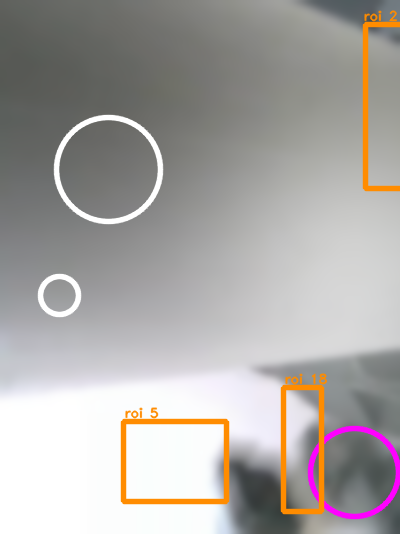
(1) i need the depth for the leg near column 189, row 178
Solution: 4.6 cm
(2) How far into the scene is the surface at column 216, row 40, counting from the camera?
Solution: 4.8 cm
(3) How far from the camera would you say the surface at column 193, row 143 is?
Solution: 4.6 cm
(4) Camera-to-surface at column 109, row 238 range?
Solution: 4.4 cm
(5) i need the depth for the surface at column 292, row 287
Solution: 5.4 cm
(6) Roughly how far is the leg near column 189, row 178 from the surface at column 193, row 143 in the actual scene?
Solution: 0.4 cm
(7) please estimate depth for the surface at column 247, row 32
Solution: 5.0 cm
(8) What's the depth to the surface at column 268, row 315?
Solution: 5.5 cm
